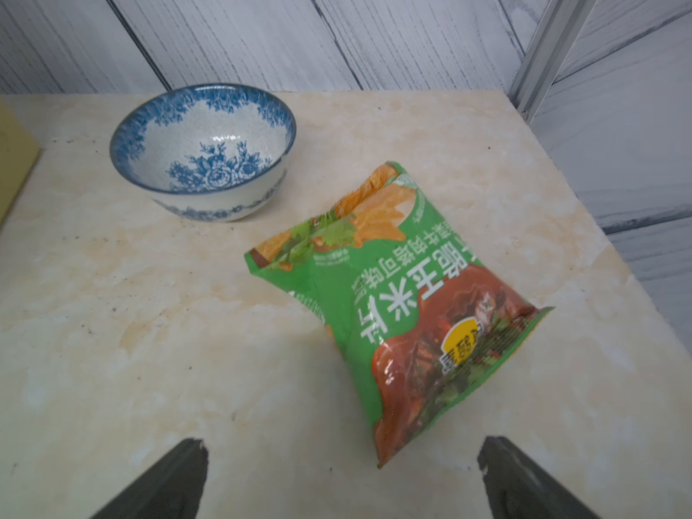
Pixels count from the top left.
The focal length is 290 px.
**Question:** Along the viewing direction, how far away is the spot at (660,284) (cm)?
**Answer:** Approx. 24.5 centimetres.

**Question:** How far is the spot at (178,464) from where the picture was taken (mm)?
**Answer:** Approx. 75 millimetres.

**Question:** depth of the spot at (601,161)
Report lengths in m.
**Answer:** Approx. 0.305 metres.

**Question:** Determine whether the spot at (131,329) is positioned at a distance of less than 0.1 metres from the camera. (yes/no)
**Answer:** No.

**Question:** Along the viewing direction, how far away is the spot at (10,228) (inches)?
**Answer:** Approx. 8.4 inches.

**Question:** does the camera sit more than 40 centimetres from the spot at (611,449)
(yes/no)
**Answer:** No.

